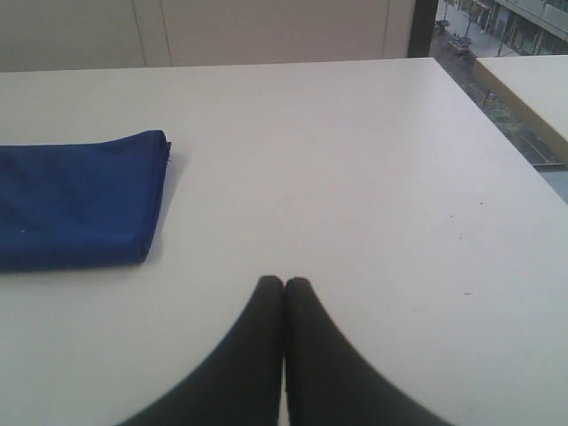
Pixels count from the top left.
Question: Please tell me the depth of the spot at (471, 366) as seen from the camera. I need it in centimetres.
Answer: 27.1 centimetres from the camera.

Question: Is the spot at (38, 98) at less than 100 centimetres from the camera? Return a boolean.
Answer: True

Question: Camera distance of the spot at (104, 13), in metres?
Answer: Estimated at 0.753 metres.

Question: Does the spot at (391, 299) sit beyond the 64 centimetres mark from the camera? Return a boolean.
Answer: False

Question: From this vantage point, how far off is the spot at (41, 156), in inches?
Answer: It's 18.0 inches away.

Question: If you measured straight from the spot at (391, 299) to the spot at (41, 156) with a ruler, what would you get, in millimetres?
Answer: Roughly 375 millimetres.

